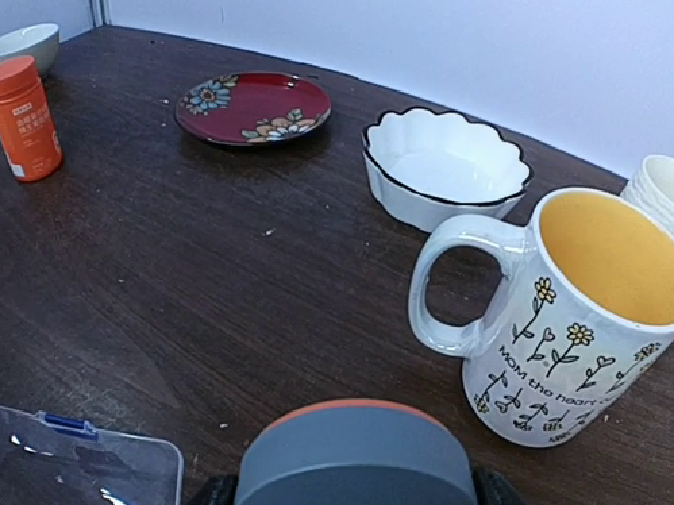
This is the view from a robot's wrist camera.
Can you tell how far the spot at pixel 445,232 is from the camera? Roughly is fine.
approximately 202 millimetres
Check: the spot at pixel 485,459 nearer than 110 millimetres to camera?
no
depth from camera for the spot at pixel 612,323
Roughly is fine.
approximately 146 millimetres
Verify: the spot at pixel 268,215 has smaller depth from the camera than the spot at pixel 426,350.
no
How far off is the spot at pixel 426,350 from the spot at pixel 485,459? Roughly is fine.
approximately 77 millimetres
